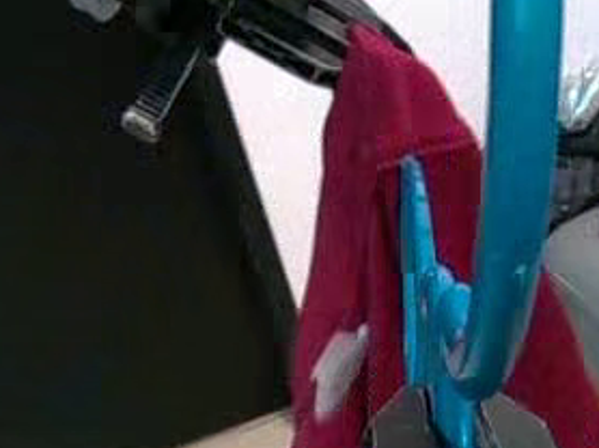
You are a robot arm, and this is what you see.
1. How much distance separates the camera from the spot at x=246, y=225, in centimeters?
113.7 cm.
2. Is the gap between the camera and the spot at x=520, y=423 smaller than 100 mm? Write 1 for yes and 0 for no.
1
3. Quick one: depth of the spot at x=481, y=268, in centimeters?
6.5 cm.
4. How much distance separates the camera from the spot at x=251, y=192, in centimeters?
111.8 cm.
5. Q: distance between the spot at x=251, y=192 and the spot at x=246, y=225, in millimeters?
45 mm.
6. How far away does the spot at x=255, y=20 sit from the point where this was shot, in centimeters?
29.3 cm.
